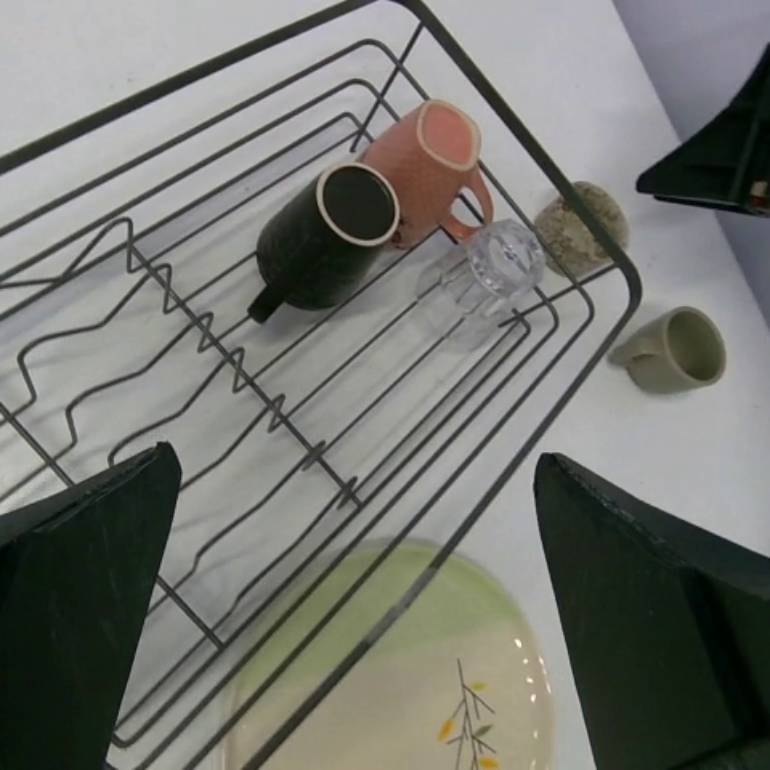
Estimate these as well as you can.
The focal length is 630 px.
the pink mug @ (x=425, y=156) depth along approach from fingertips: 25.1 centimeters
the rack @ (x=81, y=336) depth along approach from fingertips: 16.8 centimeters
